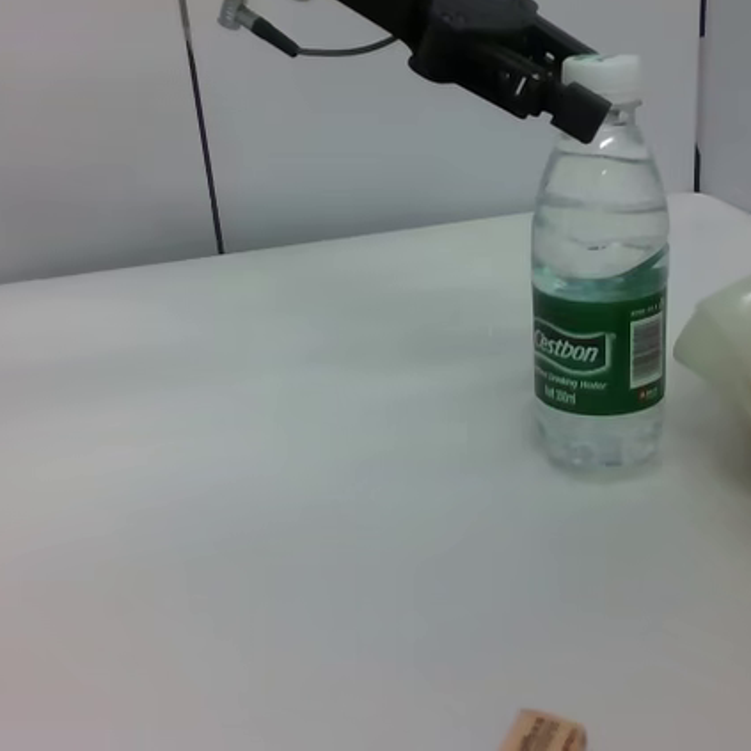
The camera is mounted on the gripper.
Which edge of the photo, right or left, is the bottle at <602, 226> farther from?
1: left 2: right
1
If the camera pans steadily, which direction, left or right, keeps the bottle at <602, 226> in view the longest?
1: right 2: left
1
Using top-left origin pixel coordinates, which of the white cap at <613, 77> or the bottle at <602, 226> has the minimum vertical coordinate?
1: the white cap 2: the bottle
1
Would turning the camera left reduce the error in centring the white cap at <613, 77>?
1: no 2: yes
1
